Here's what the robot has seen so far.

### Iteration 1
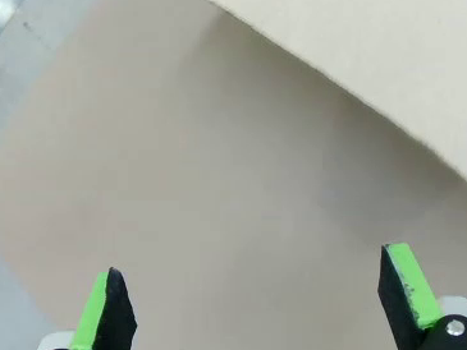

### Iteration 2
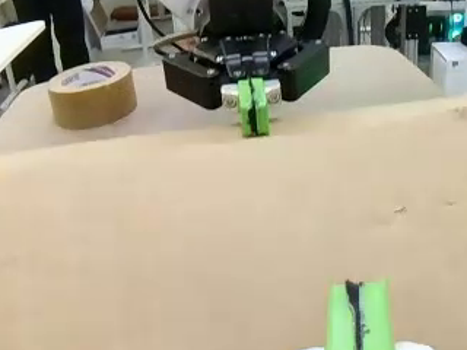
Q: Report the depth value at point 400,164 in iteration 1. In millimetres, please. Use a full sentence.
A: The camera sees point 400,164 in iteration 1 at a depth of 373 mm.
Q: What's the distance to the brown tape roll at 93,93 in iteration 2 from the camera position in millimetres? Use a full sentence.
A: The brown tape roll at 93,93 in iteration 2 lies at roughly 612 mm from the camera.
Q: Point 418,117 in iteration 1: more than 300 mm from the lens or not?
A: No
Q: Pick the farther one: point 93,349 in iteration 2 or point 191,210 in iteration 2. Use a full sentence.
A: Looking at point 93,349 in iteration 2 and point 191,210 in iteration 2, the one further back is point 191,210 in iteration 2.
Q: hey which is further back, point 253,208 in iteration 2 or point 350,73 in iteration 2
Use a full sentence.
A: Of point 253,208 in iteration 2 and point 350,73 in iteration 2, the one farther from the camera is point 350,73 in iteration 2.
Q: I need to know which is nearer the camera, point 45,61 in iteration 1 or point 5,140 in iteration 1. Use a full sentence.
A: Looking at point 45,61 in iteration 1 and point 5,140 in iteration 1, what sits nearer the lens is point 5,140 in iteration 1.
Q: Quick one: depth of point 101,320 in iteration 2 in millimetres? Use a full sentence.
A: The distance from the camera to point 101,320 in iteration 2 is 183 mm.
